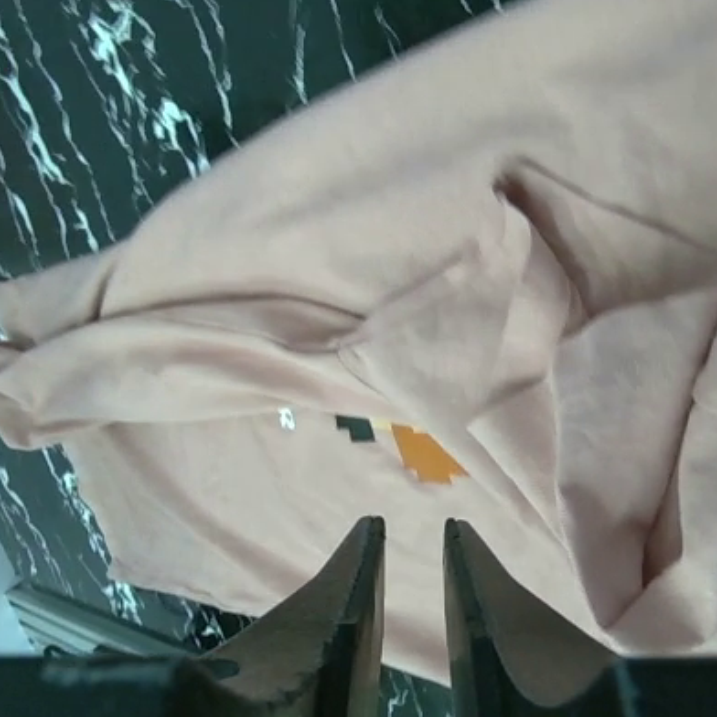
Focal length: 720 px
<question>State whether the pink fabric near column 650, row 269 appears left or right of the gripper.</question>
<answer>Right.</answer>
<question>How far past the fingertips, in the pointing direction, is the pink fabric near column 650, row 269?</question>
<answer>Roughly 11.5 centimetres.</answer>
